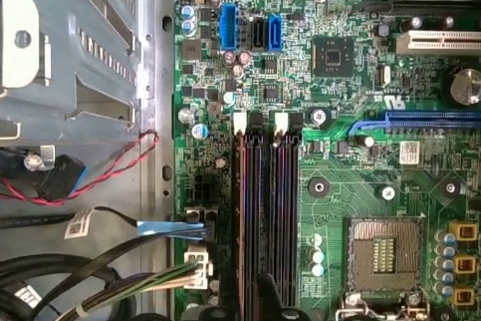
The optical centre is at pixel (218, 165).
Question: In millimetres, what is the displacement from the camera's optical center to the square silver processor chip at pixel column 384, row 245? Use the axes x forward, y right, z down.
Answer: (222, 94, 46)

